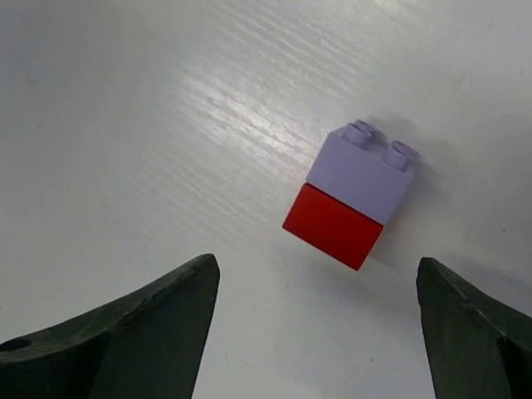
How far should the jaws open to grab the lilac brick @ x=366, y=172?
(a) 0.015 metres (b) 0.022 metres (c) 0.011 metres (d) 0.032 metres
(d) 0.032 metres
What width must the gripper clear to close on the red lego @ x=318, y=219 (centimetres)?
1.9 centimetres
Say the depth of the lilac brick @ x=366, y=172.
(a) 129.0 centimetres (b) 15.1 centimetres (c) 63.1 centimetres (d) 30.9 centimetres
(b) 15.1 centimetres
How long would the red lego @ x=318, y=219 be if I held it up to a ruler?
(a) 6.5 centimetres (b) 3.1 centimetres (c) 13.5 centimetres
(b) 3.1 centimetres
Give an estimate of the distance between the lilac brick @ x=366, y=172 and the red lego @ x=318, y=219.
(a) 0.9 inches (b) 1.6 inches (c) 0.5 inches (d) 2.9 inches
(a) 0.9 inches
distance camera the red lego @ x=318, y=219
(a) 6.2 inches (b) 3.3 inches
(a) 6.2 inches
